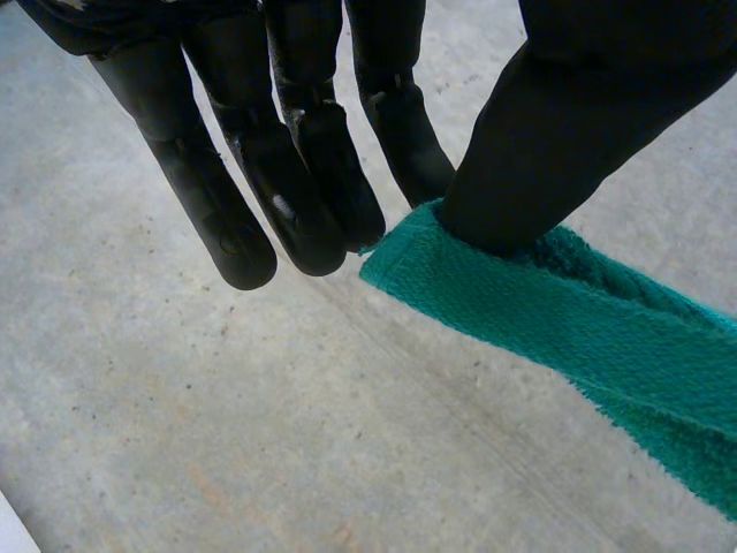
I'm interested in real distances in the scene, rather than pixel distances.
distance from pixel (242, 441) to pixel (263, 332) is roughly 17.6 centimeters
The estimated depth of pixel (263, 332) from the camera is 76.4 centimeters.
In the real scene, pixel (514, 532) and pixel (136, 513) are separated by 55.8 centimeters, point to point.
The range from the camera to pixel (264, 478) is 68.2 centimeters.
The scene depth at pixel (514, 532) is 64.5 centimeters.
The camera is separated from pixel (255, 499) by 67.2 centimeters.
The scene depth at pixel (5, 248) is 84.1 centimeters.
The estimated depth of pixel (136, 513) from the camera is 67.0 centimeters.
